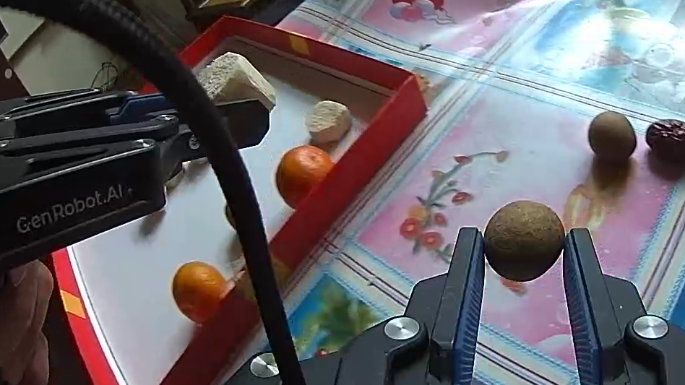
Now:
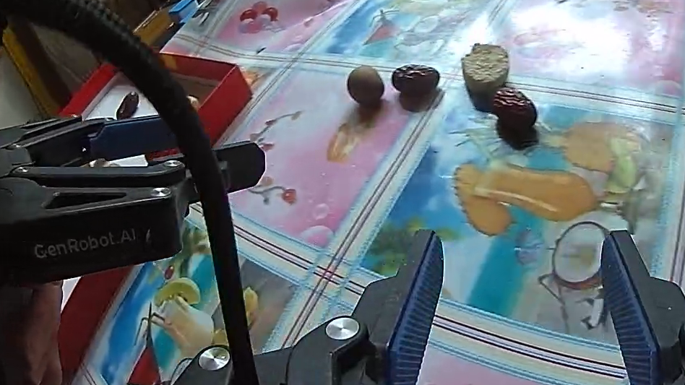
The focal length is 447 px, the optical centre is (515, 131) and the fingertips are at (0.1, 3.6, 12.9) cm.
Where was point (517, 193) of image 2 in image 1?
out of view
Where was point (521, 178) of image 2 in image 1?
out of view
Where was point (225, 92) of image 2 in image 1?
[398, 107]
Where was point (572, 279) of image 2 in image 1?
out of view
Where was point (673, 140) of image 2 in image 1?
out of view
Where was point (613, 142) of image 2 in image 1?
out of view
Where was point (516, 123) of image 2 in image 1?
out of view
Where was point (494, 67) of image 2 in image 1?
out of view
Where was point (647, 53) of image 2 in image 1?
out of view
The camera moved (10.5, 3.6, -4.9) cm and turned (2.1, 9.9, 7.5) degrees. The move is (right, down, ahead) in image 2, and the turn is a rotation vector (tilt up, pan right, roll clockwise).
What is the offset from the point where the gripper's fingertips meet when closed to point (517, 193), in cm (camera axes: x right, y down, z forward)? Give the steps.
In image 1: out of view, so can't triangulate
Depth ≈ 21.4 cm
Right of the camera = (x − centre x) × depth / focal length = (517 − 515) × 21.4 / 447 = 0.1 cm
Down from the camera = (y − centre y) × depth / focal length = (193 − 131) × 21.4 / 447 = 3.0 cm
Offset = (right, down, depth) − fingertips = (0.1, 3.0, 21.4) − (0.1, 3.6, 12.9) = (0.0, -0.6, 8.5) cm
If I closed now, would that point be between the fingertips? no
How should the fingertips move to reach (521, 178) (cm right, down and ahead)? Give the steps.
In image 1: out of view, so can't triangulate
Depth ≈ 22.0 cm
Right of the camera = (x − centre x) × depth / focal length = (521 − 515) × 22.0 / 447 = 0.3 cm
Down from the camera = (y − centre y) × depth / focal length = (178 − 131) × 22.0 / 447 = 2.3 cm
Offset = (right, down, depth) − fingertips = (0.3, 2.3, 22.0) − (0.1, 3.6, 12.9) = (0.2, -1.3, 9.1) cm
If I closed now, would that point be between the fingertips? no
